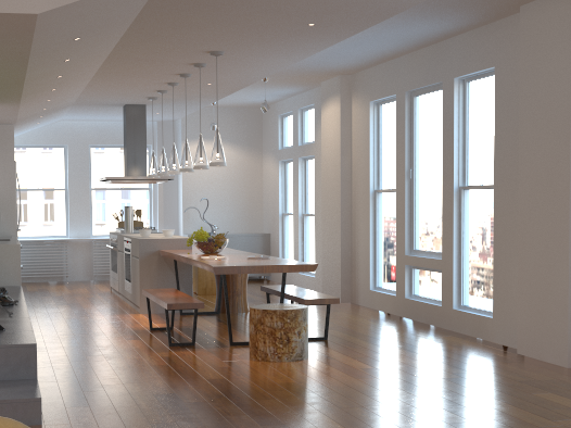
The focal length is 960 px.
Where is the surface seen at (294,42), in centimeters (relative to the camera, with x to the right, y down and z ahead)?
(7, -141, 806)

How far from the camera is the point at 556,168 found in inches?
285

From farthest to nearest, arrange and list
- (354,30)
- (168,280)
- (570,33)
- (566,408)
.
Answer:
(168,280) → (354,30) → (570,33) → (566,408)

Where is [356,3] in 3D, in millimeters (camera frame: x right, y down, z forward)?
(464, -1390, 6537)

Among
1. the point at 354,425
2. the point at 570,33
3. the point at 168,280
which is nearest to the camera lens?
the point at 354,425

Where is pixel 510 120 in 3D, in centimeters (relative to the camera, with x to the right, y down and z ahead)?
(183, -76, 810)

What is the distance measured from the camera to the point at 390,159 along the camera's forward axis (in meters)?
10.8

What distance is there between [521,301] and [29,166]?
9468 mm

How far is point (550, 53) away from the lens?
731 cm

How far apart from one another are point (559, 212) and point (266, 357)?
2400mm

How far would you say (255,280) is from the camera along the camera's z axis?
14.9 metres

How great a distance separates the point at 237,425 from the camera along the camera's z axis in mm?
5222

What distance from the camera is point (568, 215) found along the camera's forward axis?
23.3 feet

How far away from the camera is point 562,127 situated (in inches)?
282

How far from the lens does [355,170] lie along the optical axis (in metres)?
11.5

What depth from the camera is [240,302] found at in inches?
416

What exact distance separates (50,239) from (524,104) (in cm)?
906

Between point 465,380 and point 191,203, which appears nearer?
point 465,380

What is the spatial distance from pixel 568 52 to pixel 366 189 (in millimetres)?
4277

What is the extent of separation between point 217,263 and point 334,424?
309 cm

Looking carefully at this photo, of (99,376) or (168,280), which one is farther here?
(168,280)

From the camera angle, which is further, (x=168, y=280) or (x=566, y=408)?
(x=168, y=280)

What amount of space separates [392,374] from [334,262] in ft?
16.5
